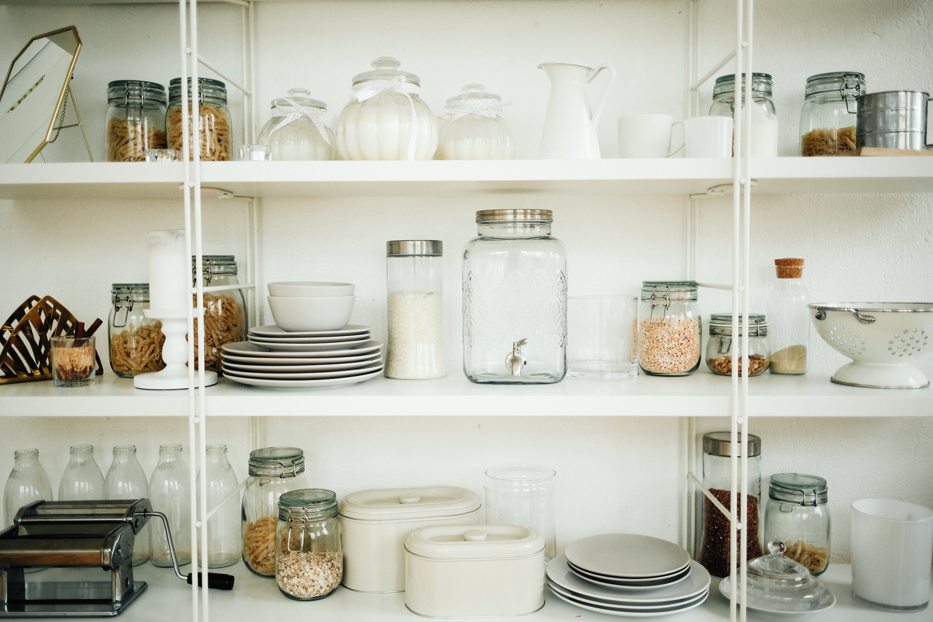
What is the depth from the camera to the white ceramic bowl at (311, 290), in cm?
120.8
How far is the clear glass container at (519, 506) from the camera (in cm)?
134.1
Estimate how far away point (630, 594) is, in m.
1.19
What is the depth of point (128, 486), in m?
1.37
